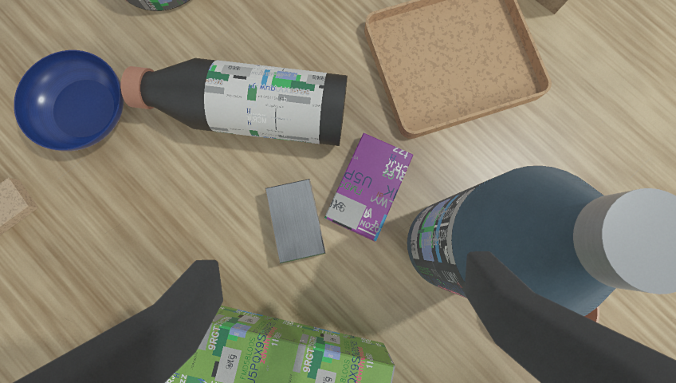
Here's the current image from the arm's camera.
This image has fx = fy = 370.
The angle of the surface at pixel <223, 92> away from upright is 76°.
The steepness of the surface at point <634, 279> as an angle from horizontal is 0°.
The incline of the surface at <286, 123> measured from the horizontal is 50°.
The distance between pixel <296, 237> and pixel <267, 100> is 3.9 inches.
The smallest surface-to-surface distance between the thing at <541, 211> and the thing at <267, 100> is 3.1 inches.
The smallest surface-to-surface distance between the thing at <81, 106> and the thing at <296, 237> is 5.0 inches.
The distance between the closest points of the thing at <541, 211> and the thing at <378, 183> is 0.8 inches.
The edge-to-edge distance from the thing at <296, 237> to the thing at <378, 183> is 0.2 inches.
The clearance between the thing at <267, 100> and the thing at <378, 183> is 0.5 inches.
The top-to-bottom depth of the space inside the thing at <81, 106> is 0.7 inches.
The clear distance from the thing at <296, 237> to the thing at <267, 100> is 1.1 inches.
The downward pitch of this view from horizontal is 81°.
